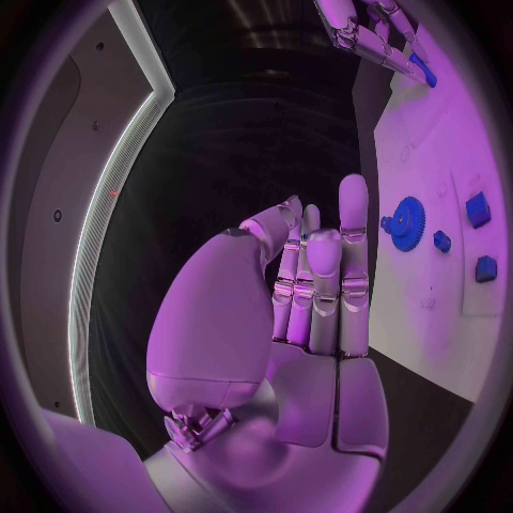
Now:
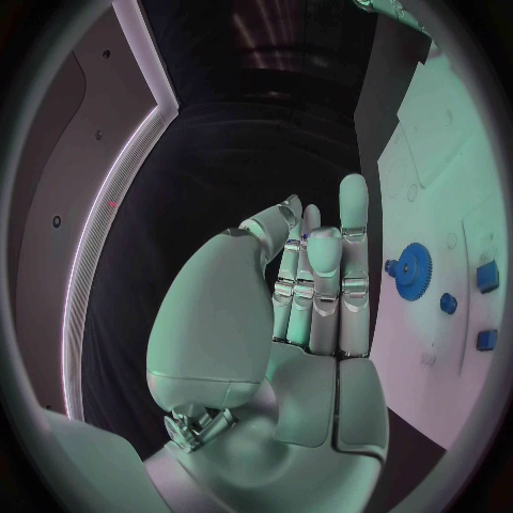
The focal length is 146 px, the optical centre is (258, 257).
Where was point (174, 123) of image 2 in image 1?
[171, 107]
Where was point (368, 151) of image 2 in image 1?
[364, 124]
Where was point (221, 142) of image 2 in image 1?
[220, 122]
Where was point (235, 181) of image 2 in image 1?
[235, 158]
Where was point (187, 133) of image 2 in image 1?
[185, 115]
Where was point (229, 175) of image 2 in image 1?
[228, 153]
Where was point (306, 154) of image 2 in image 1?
[304, 130]
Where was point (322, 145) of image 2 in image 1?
[320, 122]
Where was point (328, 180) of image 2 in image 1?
[327, 156]
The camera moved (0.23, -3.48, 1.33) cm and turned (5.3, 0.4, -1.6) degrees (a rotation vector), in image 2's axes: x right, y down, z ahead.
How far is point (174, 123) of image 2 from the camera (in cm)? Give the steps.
Match in image 1: (171, 107)
Lens distortion: too large to triangulate
Estimated depth ≈ 100.8 cm
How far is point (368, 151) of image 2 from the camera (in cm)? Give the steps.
Match in image 1: (364, 124)
Lens distortion: too large to triangulate
Estimated depth ≈ 32.7 cm
